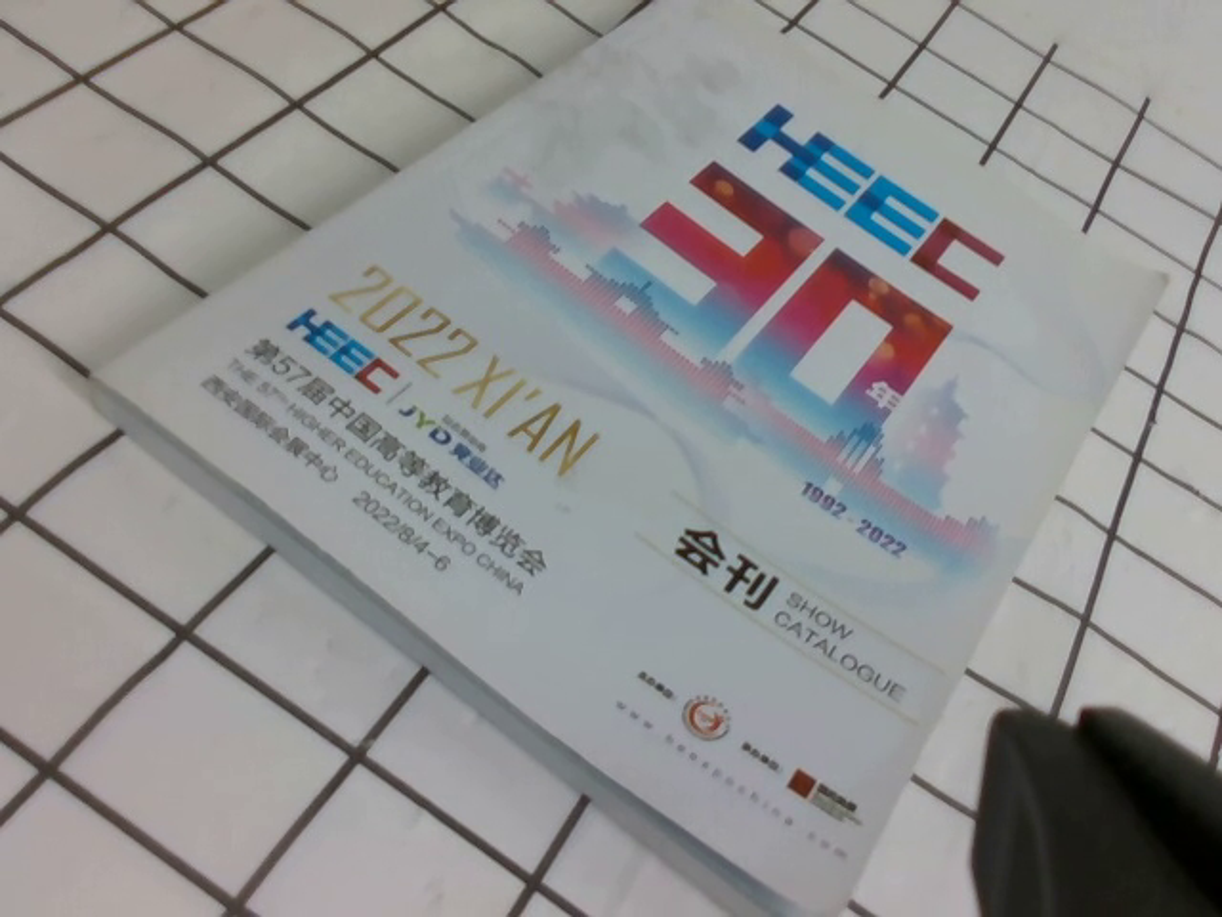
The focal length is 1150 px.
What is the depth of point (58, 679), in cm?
25.2
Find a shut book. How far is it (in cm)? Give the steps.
Pixel: (629, 440)
Opposite edges: (409, 169), (987, 625)
Apparent span = √((987 − 409)² + (625 − 169)²) = 736 px
Real span ≈ 21.0 cm
Depth = focal length × real span ÷ apparent span = 1150 × 21.0 ÷ 736 = 32.8 cm
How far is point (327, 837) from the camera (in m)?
0.251
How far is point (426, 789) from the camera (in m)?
0.262
